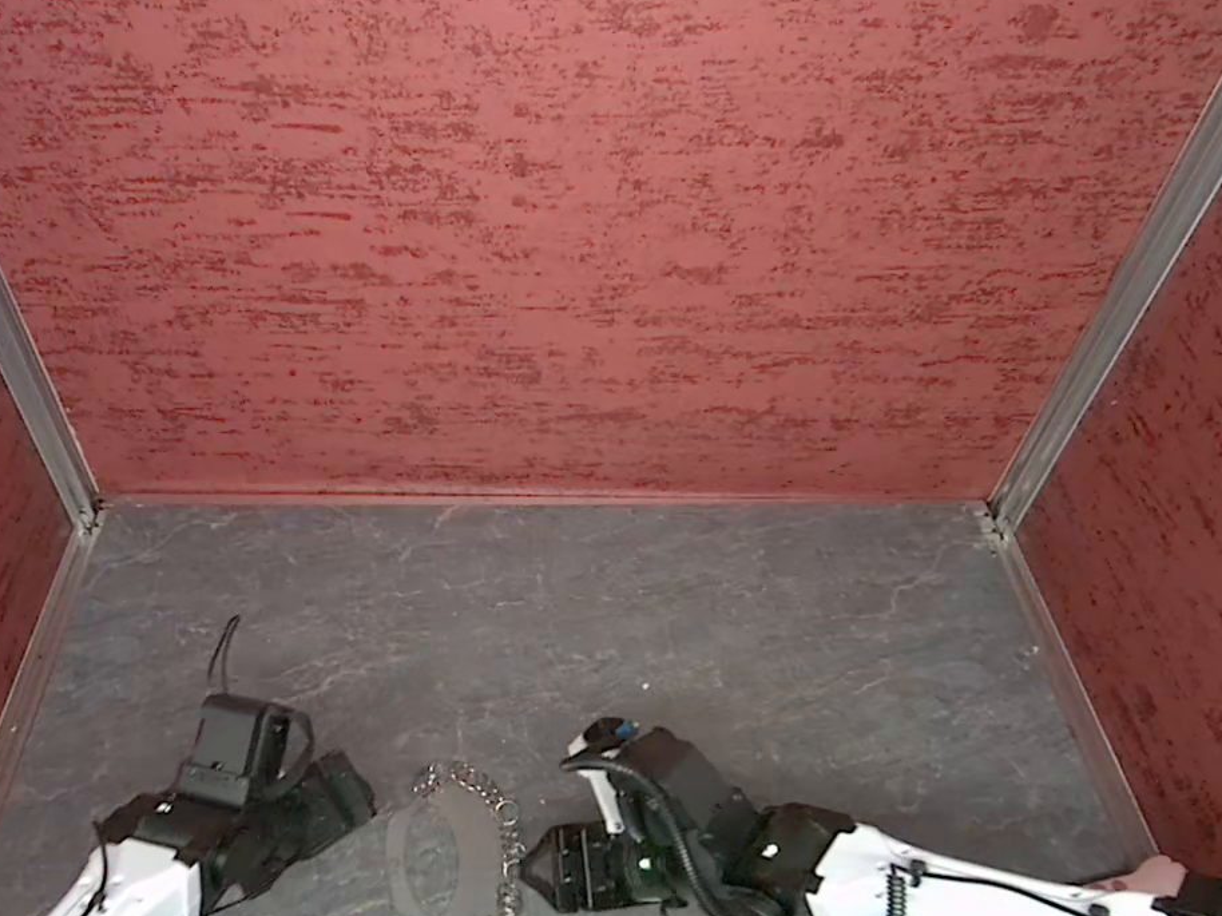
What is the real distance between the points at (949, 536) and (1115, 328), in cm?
29.0
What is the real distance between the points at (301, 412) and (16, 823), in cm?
54.5
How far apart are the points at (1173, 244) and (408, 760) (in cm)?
94.0
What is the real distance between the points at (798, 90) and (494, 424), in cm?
48.3
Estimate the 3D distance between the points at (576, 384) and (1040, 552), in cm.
63.5
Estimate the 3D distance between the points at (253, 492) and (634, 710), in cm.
58.4
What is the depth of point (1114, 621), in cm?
107.9
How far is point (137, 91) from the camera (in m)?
0.877
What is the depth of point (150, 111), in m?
0.891
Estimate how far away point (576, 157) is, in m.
0.919
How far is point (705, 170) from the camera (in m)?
0.932
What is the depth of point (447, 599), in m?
1.150
